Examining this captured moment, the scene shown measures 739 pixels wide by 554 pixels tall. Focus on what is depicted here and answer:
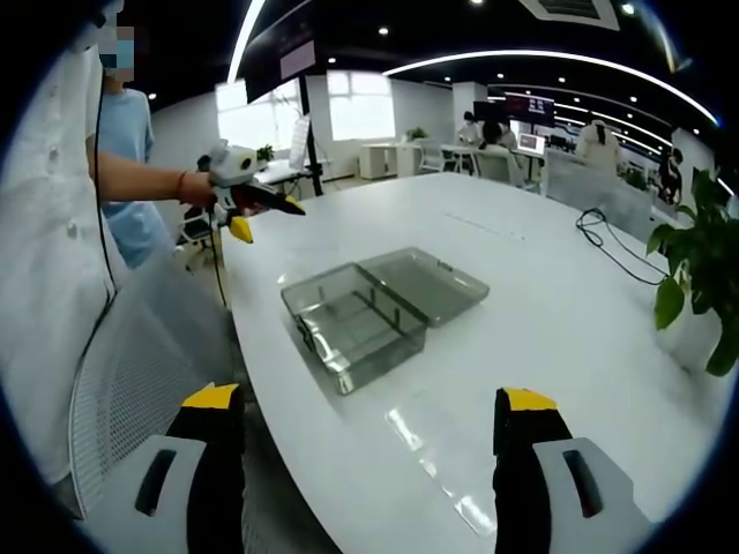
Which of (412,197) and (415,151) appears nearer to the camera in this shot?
(412,197)

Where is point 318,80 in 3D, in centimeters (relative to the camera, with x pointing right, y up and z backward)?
(-110.3, 424.2, -373.6)

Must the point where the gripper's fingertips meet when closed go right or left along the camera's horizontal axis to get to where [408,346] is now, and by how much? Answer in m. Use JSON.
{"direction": "right", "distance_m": 0.034}

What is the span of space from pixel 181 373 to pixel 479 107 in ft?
14.06

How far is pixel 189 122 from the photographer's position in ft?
9.66

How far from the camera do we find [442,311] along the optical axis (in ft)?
0.93

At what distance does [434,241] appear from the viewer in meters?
0.50

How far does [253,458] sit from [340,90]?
582.2 centimetres

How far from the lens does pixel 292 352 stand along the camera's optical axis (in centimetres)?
27.9

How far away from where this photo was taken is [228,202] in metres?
0.31

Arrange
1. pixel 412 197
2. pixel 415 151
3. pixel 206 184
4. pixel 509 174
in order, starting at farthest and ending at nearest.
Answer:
pixel 415 151 > pixel 509 174 > pixel 412 197 > pixel 206 184

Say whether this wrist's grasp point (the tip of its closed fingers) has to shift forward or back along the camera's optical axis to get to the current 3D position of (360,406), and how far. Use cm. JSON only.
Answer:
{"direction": "forward", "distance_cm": 9.0}

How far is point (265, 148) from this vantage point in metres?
2.81

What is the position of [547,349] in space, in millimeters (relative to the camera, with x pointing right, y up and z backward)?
(222, -84, -239)

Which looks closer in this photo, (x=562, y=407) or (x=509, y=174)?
(x=562, y=407)

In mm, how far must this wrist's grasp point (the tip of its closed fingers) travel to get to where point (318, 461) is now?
116

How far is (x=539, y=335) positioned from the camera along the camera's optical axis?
0.26 m

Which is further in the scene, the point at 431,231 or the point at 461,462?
the point at 431,231

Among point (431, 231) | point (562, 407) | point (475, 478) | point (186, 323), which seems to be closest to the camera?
point (475, 478)

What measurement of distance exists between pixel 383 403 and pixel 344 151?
5.46 metres

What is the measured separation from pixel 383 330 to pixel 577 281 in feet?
1.27

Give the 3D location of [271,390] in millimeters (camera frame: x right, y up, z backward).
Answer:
(-108, -119, -233)

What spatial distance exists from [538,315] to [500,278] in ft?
0.33

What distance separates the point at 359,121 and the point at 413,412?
225.71 inches

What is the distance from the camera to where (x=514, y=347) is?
0.826 ft

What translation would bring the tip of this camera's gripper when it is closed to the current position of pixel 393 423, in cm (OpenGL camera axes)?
(1.7, -6.9, -7.3)

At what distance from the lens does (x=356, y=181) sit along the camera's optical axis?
4.65m
